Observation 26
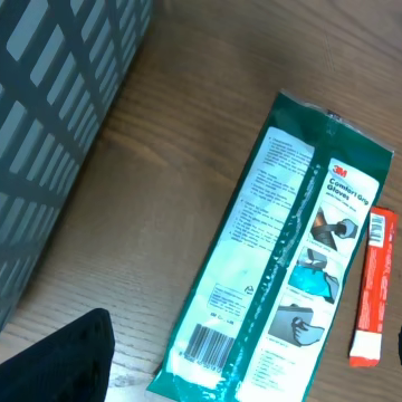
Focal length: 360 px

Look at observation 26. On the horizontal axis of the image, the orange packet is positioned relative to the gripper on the right.
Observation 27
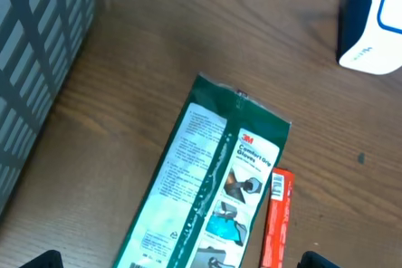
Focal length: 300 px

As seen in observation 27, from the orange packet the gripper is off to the left.
